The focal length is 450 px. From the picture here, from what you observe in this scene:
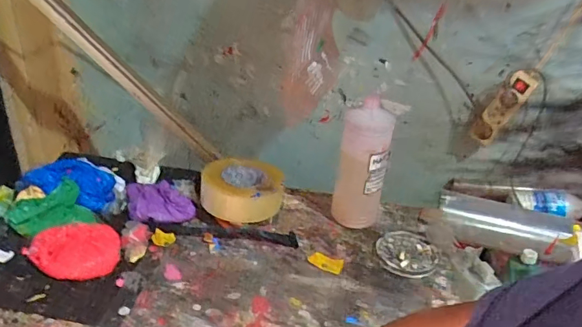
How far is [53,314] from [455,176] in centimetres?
92.0

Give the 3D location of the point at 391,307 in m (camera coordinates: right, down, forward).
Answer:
(0.144, 0.207, 0.651)

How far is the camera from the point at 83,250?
2.154ft

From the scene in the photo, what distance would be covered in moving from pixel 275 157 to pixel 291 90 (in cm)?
21.5

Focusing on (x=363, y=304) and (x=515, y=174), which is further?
(x=515, y=174)

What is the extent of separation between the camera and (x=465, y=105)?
1.072 metres

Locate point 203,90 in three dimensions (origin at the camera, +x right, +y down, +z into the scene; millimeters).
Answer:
(-217, -182, 1126)

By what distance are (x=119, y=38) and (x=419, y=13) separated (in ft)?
2.246

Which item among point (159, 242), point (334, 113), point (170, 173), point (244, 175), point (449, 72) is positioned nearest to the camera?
point (159, 242)

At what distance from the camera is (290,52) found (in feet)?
3.455

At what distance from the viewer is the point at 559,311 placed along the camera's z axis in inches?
12.35

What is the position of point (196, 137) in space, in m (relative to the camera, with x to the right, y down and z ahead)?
(-0.177, -0.048, 0.849)

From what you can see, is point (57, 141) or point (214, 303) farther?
point (57, 141)

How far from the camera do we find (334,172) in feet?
4.128

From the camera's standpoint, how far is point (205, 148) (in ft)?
2.860

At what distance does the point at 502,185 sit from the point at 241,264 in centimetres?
74.4

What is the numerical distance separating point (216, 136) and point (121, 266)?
56.7cm

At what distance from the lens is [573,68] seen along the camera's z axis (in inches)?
38.57

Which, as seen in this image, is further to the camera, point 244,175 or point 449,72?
point 449,72

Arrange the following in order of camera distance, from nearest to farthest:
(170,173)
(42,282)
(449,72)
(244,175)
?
(42,282)
(244,175)
(170,173)
(449,72)

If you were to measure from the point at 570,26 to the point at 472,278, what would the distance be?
56.3cm

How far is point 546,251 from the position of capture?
92.6cm

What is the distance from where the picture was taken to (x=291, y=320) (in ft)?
2.021
